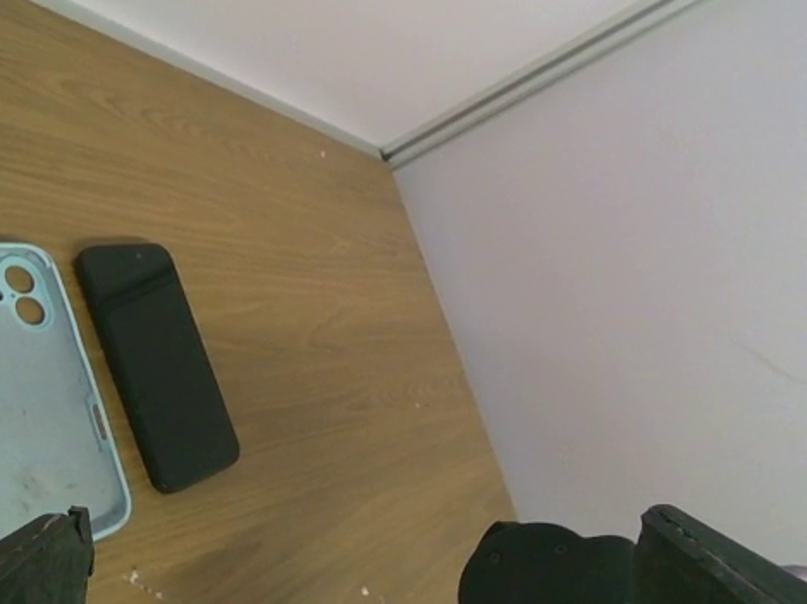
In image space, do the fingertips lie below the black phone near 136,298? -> Yes.
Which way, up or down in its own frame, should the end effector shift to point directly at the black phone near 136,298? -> Down.
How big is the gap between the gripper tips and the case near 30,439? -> 26.5 centimetres.
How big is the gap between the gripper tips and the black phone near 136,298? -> 33.0 centimetres.
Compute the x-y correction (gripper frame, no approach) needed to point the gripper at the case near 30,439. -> Left 15.1 centimetres / down 11.7 centimetres.
